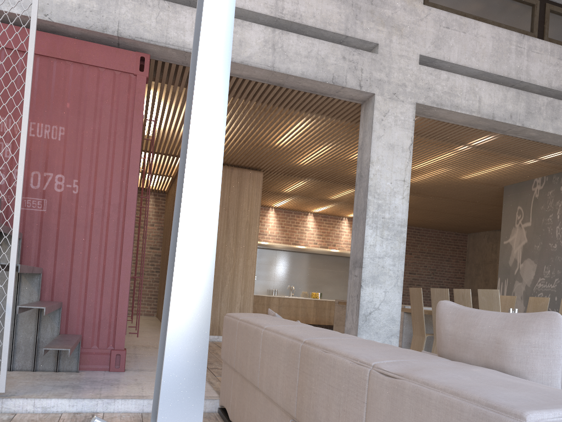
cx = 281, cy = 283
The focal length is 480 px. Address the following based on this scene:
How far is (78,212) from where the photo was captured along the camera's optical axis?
453 cm

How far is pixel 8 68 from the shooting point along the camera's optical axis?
4339 millimetres

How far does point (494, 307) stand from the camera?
5225 millimetres

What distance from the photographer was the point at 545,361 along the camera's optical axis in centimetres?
134

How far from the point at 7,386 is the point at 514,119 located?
241 inches

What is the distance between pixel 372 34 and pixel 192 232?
525 cm

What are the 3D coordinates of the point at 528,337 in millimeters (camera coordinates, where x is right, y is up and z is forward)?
(708, -153, 1375)

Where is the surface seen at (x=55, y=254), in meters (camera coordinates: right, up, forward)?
(-2.10, 0.27, 4.47)

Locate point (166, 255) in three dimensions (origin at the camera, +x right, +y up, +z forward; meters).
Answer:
(-2.61, 0.64, 10.94)

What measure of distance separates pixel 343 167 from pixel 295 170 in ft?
3.18

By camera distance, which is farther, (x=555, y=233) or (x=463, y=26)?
(x=555, y=233)

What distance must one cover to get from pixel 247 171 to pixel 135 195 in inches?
177

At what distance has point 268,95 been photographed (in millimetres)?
5696

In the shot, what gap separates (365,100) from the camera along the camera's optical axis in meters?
5.55

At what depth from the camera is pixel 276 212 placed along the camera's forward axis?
43.5 feet

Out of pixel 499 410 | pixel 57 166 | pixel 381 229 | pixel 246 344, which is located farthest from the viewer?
pixel 381 229

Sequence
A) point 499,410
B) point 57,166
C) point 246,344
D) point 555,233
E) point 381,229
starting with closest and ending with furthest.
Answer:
point 499,410 → point 246,344 → point 57,166 → point 381,229 → point 555,233

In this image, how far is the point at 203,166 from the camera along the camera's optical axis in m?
0.95

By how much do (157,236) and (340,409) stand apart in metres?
11.2

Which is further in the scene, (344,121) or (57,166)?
(344,121)

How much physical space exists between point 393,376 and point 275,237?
39.2ft

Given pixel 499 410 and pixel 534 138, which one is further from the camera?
pixel 534 138

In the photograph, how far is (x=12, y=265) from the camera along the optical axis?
3.37 meters
